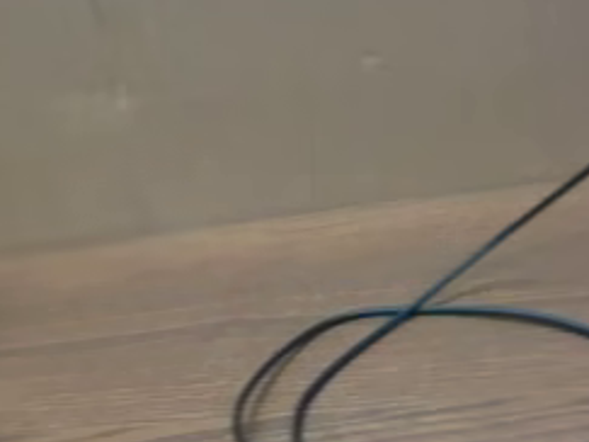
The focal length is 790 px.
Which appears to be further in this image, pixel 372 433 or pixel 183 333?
pixel 183 333

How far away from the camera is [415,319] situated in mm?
475

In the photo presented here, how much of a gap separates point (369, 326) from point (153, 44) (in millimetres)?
276

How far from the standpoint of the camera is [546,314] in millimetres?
456

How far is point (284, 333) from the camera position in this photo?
481 millimetres

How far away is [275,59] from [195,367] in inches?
9.91

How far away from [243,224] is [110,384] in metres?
0.214

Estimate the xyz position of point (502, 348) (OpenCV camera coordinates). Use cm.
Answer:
(11.0, 6.8, 43.5)

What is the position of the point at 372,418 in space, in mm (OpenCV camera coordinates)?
(38, 99, 398)

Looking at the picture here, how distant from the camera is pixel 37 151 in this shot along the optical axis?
2.067ft

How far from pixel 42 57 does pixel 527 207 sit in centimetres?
38.2

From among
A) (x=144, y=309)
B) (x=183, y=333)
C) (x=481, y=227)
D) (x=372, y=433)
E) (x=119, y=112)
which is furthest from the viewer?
(x=119, y=112)

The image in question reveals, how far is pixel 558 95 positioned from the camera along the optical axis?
23.66 inches

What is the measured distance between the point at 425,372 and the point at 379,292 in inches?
3.58

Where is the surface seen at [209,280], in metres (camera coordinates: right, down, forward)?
(-0.062, 0.043, 0.561)

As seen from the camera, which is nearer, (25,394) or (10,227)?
(25,394)

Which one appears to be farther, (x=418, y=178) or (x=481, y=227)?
(x=418, y=178)

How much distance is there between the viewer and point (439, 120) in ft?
2.001

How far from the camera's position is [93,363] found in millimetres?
479

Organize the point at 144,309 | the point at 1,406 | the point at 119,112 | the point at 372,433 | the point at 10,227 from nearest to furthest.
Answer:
the point at 372,433, the point at 1,406, the point at 144,309, the point at 119,112, the point at 10,227

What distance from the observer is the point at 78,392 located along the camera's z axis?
1.486ft

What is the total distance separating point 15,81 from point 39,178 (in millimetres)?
82

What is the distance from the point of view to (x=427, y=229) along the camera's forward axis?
582 mm
